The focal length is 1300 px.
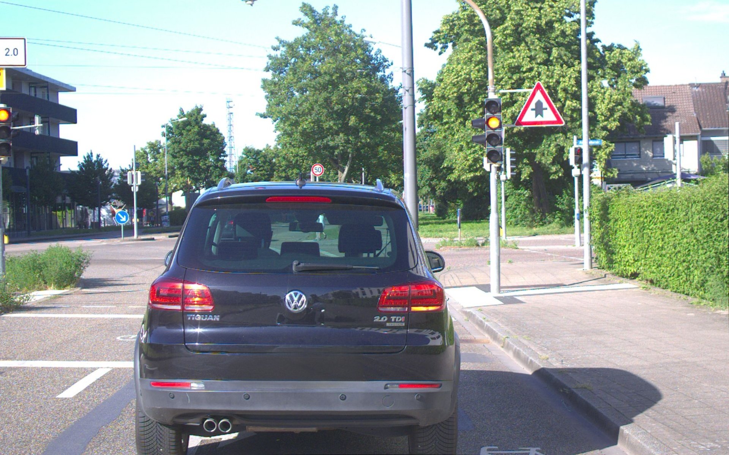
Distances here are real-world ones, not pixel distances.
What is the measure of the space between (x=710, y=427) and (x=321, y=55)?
62777mm

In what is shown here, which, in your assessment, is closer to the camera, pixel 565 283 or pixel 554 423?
pixel 554 423

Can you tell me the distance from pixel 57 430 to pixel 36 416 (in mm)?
628

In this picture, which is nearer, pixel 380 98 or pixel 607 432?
pixel 607 432

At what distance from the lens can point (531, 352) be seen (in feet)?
42.2

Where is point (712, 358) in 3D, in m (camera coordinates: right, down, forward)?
(3.20, 1.23, 11.88)

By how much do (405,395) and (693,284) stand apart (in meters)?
12.8

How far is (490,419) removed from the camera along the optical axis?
960 centimetres

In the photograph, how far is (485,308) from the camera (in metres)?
19.9

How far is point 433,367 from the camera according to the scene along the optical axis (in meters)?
6.85

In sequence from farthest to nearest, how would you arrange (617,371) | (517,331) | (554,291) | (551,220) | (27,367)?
(551,220), (554,291), (517,331), (27,367), (617,371)

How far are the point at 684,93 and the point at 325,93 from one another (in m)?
23.5

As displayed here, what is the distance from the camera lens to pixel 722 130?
7446cm

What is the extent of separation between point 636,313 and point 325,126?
5320cm

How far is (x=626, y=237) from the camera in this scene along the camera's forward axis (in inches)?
915

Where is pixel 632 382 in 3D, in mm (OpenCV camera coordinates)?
(2198, 1289, 10558)

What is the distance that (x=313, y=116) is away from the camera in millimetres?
69898

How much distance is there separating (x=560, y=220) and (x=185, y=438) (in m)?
47.8

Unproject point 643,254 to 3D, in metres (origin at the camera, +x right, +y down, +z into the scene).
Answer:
(4.82, 0.54, 22.28)

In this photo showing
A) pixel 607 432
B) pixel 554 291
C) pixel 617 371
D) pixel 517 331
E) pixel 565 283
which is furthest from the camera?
pixel 565 283

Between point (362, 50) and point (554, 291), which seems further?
point (362, 50)

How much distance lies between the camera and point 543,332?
49.0 feet

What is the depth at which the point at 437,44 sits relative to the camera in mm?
54797
